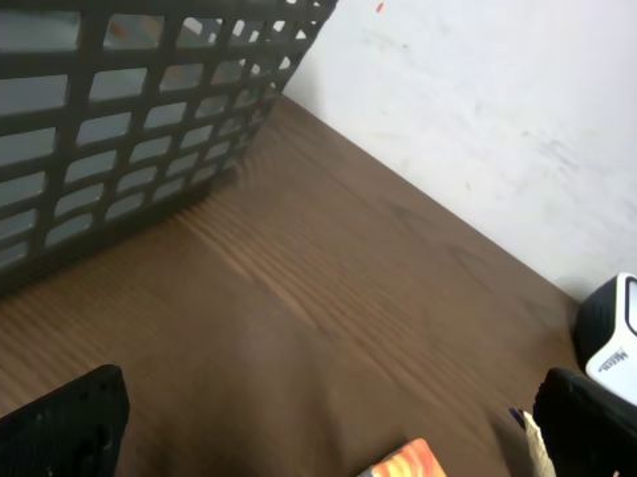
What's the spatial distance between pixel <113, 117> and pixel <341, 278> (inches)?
About 9.4 in, straight-line.
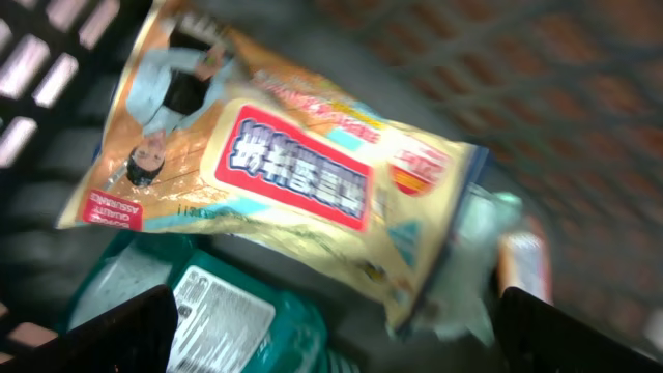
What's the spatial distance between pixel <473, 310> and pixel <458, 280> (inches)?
About 1.0 in, straight-line.
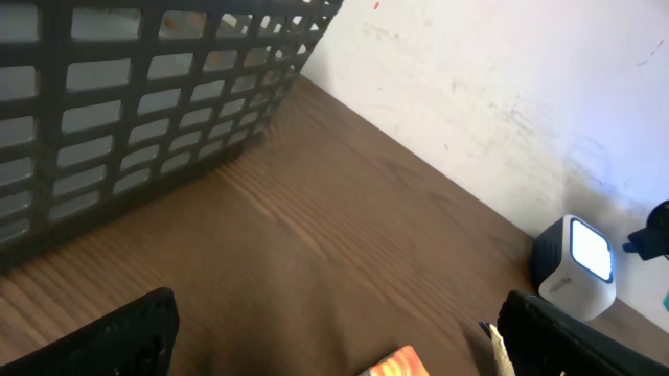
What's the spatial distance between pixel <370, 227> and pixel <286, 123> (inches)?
About 7.4 in, straight-line.
